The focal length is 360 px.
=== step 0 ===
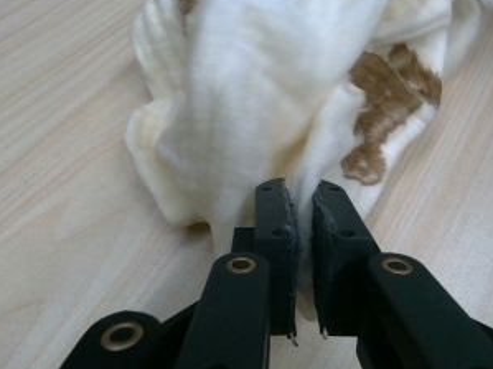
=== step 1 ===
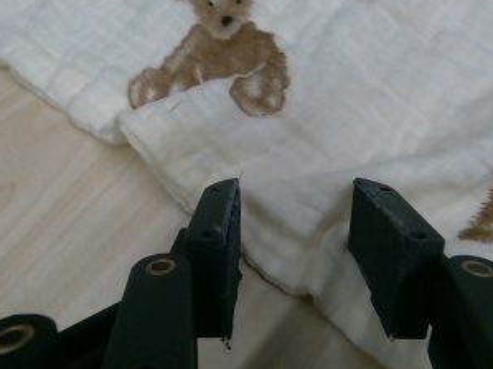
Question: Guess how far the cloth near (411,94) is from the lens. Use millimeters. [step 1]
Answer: 120 mm

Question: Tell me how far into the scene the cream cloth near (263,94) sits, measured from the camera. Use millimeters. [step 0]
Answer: 95 mm

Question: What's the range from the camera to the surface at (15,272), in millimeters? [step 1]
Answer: 121 mm

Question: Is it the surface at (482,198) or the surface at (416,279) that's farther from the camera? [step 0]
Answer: The surface at (482,198)

